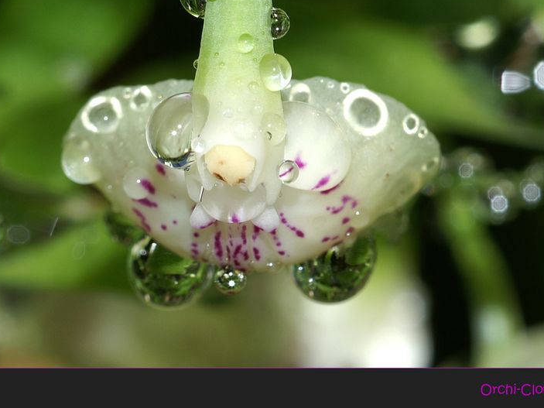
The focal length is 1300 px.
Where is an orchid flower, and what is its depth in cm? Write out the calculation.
Position in the image: (248, 135)
Opposite edges: (100, 92), (403, 204)
Span in the image = √((403 - 100)² + (204 - 92)²) = 323 px
Actual span ≈ 1.4 cm
Distance from the camera = focal length · actual span / span in the image = 1300 · 1.4 / 323 = 5.6 cm
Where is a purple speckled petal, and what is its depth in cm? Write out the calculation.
Position in the image: (289, 217)
Opposite edges: (69, 174), (437, 165)
Span in the image = √((437 - 69)² + (174 - 165)²) = 368 px
Actual span ≈ 1.6 cm
Distance from the camera = focal length · actual span / span in the image = 1300 · 1.6 / 368 = 5.7 cm
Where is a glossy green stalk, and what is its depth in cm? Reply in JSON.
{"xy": [238, 14], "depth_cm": 5.2}
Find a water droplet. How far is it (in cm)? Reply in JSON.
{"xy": [165, 275], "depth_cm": 6.1}
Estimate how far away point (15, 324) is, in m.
0.088
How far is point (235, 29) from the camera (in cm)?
5.2
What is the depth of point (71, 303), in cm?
8.9
